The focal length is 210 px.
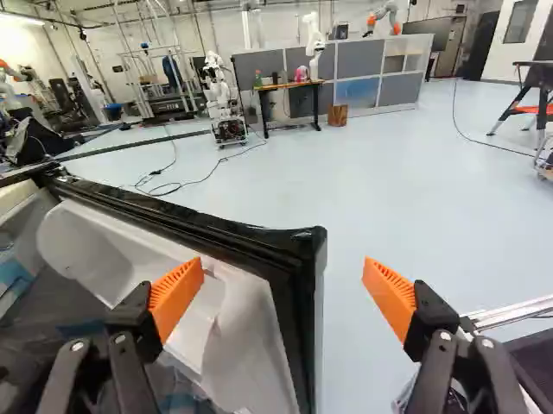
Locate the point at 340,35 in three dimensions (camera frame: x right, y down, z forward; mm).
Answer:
(893, -2946, 3327)

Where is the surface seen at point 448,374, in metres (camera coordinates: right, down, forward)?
(0.070, 0.068, 0.086)

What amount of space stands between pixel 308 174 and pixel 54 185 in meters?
1.937

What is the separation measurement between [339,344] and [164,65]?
7.022 meters

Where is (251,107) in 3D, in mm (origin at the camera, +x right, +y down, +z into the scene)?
(-592, -1863, 3540)

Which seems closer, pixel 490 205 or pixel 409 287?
pixel 409 287

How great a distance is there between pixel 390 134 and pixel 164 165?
318.5 cm

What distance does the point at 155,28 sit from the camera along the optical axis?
5225mm

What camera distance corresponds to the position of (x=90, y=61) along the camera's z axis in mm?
5883

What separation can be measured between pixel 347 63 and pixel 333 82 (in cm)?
34.9

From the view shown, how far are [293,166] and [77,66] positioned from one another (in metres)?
7.894

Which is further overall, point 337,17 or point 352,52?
point 337,17

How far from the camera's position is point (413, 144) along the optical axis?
8.283 feet

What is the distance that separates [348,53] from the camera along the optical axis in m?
3.315

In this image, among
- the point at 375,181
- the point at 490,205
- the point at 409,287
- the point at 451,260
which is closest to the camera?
the point at 409,287

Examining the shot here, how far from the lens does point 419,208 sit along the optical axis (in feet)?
4.906

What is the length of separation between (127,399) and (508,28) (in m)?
9.679

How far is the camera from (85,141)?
440.7 cm

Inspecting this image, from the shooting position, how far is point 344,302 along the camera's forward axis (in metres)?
0.949

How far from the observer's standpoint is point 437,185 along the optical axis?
5.614ft

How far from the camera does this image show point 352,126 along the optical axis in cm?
343.3

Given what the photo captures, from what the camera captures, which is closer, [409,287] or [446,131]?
[409,287]

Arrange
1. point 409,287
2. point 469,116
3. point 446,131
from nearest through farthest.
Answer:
point 409,287 < point 446,131 < point 469,116
